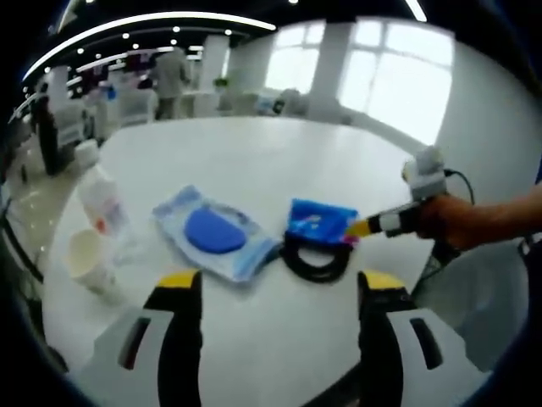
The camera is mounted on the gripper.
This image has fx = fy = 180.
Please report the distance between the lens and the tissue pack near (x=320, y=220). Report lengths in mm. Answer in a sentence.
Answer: Looking through the camera, the tissue pack near (x=320, y=220) is about 296 mm away.
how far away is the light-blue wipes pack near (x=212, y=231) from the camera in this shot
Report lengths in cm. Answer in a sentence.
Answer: In camera coordinates, the light-blue wipes pack near (x=212, y=231) has a depth of 26.2 cm.
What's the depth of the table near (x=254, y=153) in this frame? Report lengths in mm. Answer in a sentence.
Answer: In this image, the depth of the table near (x=254, y=153) is roughly 571 mm.
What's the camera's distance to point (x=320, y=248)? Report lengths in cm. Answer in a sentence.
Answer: The distance from the camera to point (x=320, y=248) is 28.9 cm.
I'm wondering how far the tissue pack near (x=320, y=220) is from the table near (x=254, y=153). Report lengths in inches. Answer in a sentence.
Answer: Measured point to point, the table near (x=254, y=153) and the tissue pack near (x=320, y=220) are 14.3 in apart.
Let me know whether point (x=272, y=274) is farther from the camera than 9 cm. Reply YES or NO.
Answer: YES.
